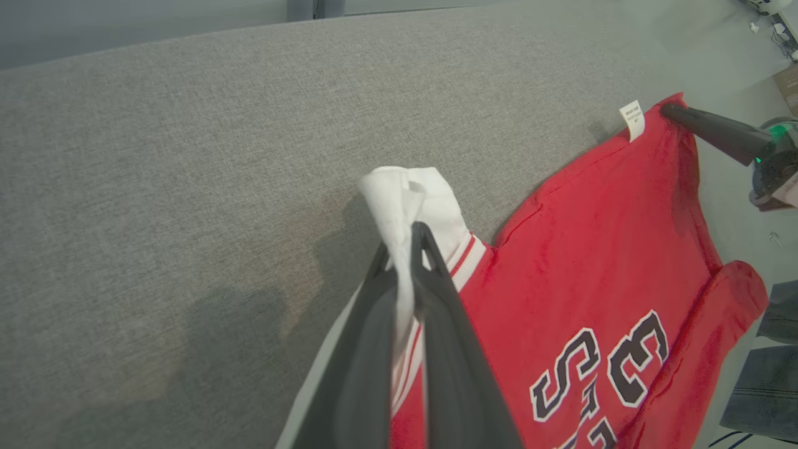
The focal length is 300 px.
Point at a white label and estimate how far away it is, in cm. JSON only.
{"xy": [636, 128], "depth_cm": 26.3}
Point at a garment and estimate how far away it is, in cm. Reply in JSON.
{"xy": [611, 309], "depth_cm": 22.3}
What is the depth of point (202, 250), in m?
0.143
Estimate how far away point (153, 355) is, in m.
0.124
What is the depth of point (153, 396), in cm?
12.0
